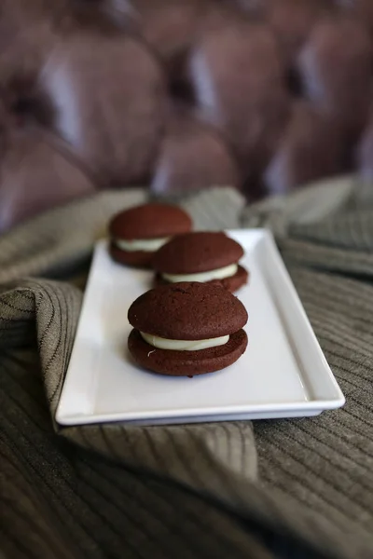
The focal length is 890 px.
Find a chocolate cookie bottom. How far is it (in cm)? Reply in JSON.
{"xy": [186, 358], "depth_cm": 51.2}
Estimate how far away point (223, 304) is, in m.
0.527
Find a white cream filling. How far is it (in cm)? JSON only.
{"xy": [184, 343], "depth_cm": 51.7}
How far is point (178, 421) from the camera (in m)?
0.484
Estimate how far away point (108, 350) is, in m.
0.554
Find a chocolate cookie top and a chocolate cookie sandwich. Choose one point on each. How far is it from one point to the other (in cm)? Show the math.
Chocolate cookie top: at (187, 311), depth: about 51.6 cm
Chocolate cookie sandwich: at (186, 329), depth: about 50.9 cm
Gap in the image plane: about 1.0 cm
Depth gap = 51.6 - 50.9 = 0.7 cm
Total distance = sqrt(gap in the image plane^2 + depth gap^2) = sqrt(1.0^2 + 0.7^2) = 1.2 cm
